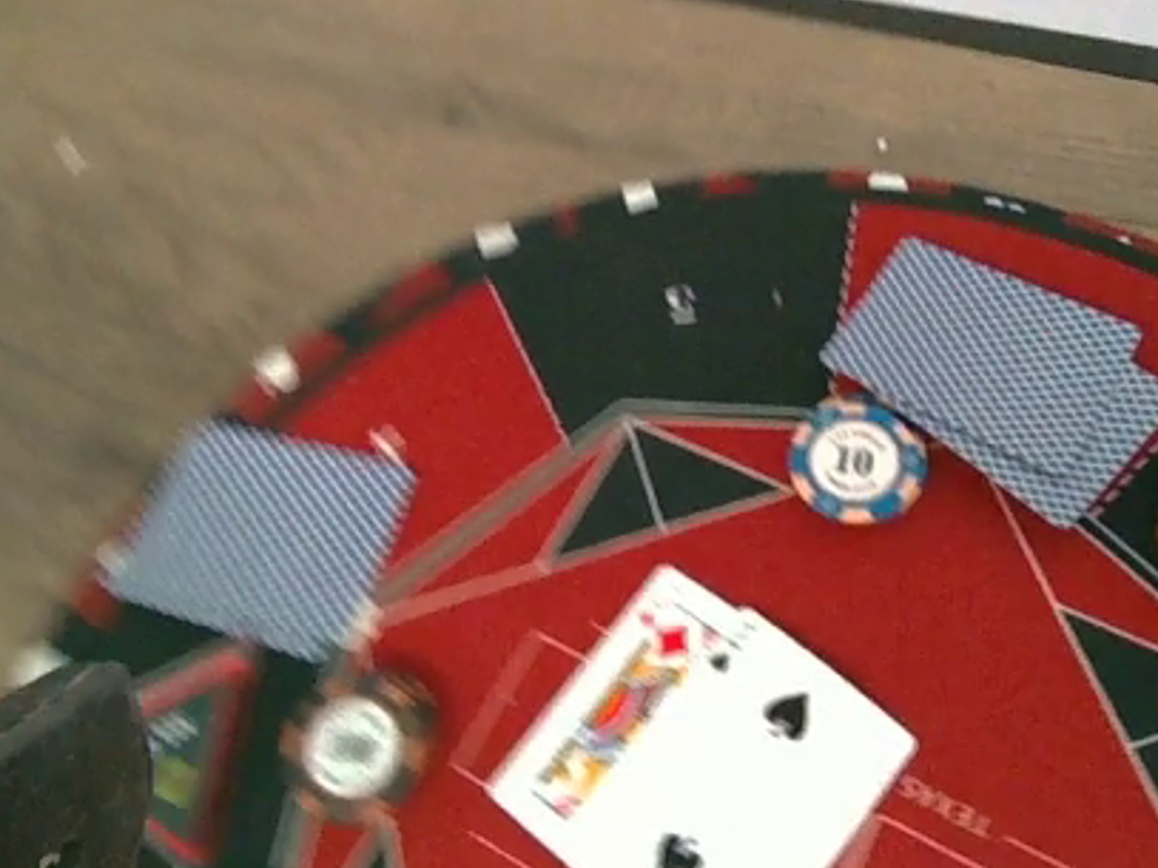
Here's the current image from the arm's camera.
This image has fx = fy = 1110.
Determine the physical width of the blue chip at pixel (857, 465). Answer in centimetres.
4.2 centimetres
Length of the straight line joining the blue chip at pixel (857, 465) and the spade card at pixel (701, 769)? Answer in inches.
4.0 inches
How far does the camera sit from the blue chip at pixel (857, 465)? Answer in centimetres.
34.5 centimetres
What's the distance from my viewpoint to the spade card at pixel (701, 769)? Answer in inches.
12.2 inches
